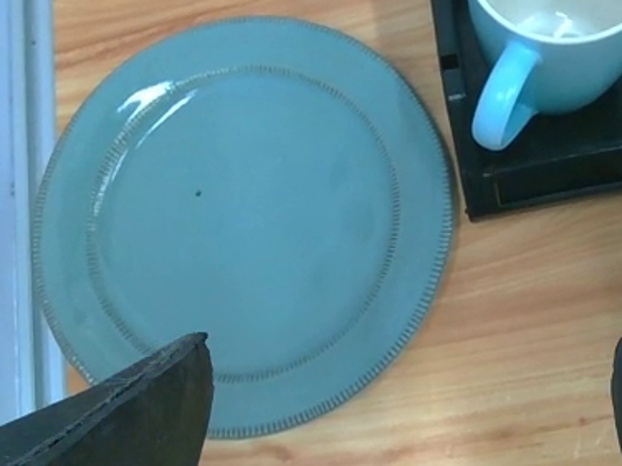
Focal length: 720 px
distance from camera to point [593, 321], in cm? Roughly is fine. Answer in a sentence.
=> I'd estimate 33 centimetres.
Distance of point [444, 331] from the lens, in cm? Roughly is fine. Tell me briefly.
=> 35 centimetres, roughly.
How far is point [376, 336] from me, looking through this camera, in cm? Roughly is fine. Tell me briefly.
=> Roughly 34 centimetres.
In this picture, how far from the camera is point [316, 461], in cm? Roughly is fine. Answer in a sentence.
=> Point [316, 461] sits about 35 centimetres away.
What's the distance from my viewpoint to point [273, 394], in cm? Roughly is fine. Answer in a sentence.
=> The camera is 35 centimetres from point [273, 394].
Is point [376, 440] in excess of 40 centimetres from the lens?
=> no
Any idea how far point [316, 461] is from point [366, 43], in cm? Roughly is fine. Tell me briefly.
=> Best guess: 23 centimetres.
